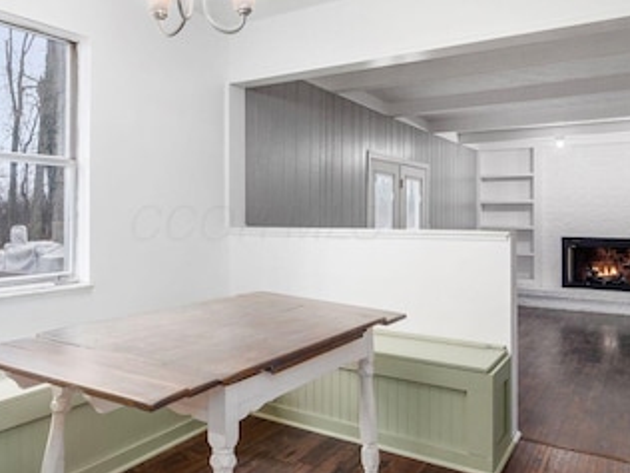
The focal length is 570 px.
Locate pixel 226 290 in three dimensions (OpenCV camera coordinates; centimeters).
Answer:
(-64, 37, 393)

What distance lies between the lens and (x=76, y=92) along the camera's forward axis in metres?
2.90

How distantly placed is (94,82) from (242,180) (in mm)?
1328

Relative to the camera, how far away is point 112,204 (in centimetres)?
302

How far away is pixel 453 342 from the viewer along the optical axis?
326cm

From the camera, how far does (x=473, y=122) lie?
7256mm

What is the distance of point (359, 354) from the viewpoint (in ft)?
7.76

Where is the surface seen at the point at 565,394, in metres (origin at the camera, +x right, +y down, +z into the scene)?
(1.68, 1.07, 4.16)

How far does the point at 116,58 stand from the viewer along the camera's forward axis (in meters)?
3.01

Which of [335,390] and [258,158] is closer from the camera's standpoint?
[335,390]

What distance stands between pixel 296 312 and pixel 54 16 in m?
1.87

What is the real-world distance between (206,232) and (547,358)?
129 inches

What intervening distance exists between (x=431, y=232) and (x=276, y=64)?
1458mm

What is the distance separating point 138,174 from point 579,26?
2366 mm

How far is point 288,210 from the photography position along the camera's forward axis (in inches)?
176

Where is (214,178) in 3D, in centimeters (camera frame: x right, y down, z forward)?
(-69, -39, 377)

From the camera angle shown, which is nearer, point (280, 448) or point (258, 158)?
point (280, 448)

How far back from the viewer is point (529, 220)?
28.3 ft

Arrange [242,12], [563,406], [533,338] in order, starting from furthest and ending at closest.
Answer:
1. [533,338]
2. [563,406]
3. [242,12]

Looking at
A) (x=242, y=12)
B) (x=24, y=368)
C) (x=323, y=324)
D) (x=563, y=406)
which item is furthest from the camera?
(x=563, y=406)

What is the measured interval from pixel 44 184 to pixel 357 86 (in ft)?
9.53

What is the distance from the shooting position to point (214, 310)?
96.0 inches

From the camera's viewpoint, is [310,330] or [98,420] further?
[98,420]
